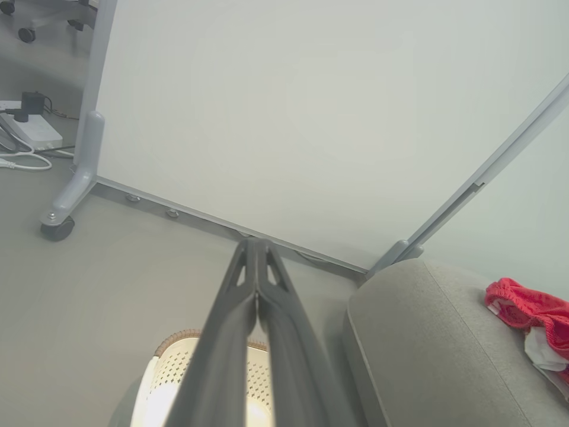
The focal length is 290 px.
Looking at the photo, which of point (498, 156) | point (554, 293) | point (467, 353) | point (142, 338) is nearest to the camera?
point (467, 353)

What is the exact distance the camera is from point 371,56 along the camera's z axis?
0.641 m

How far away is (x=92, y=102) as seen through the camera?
2.013ft

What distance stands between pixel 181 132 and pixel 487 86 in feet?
2.406

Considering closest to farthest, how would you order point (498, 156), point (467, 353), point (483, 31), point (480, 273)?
1. point (467, 353)
2. point (483, 31)
3. point (498, 156)
4. point (480, 273)

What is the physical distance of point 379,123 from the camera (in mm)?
733

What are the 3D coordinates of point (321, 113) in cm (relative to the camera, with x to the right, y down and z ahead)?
(8.7, -23.5, 69.9)

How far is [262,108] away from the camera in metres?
0.673

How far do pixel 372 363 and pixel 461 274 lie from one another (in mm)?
275

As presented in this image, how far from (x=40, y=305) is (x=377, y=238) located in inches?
35.56

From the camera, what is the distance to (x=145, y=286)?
634 millimetres

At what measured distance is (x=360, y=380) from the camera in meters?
0.640

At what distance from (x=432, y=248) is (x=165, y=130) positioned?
0.928 m

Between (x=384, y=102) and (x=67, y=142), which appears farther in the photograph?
(x=67, y=142)

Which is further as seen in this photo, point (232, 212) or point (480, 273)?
point (480, 273)

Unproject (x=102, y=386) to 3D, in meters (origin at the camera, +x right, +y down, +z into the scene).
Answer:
(-0.307, 0.294, 0.447)

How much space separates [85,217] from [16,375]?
15.62 inches

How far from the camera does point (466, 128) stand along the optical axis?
774 mm

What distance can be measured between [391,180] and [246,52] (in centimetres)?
50.7

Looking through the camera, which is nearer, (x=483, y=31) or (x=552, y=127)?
(x=483, y=31)

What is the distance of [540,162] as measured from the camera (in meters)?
0.866

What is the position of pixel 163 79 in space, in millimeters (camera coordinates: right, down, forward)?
(-257, -286, 608)

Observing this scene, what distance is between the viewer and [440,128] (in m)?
0.764
